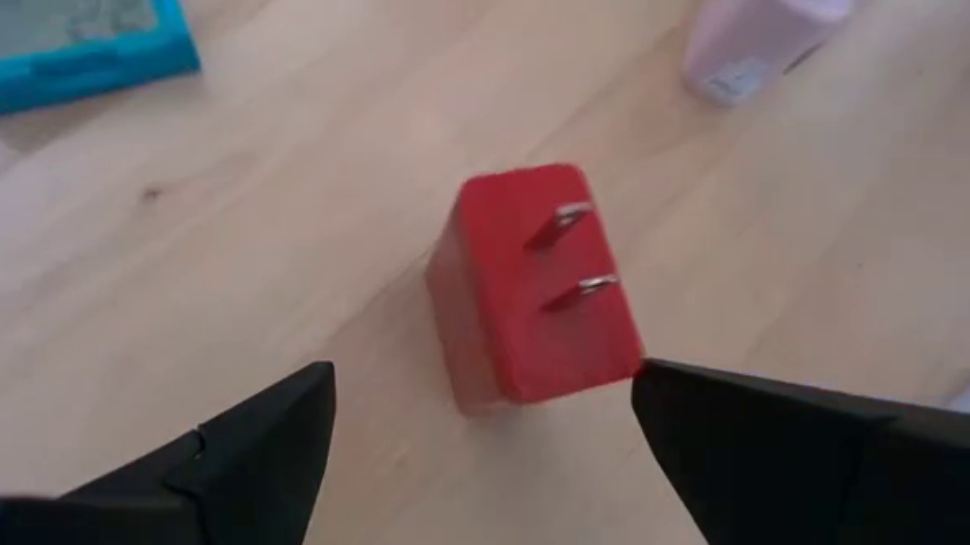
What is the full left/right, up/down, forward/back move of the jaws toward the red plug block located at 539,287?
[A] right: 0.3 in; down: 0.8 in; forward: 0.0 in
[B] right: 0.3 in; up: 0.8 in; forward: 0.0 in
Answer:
[B]
